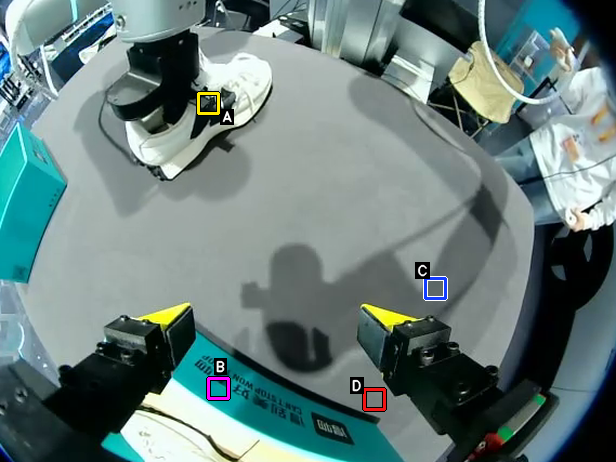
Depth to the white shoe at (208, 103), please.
Estimated at 22.6 centimetres.
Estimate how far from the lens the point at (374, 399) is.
It's 27.6 centimetres away.
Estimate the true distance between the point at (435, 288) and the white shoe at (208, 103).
Roughly 42.5 centimetres.
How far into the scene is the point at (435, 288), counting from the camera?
I'd estimate 32.9 centimetres.
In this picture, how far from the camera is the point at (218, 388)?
About 17.4 centimetres.
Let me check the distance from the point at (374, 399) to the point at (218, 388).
About 24.3 centimetres.
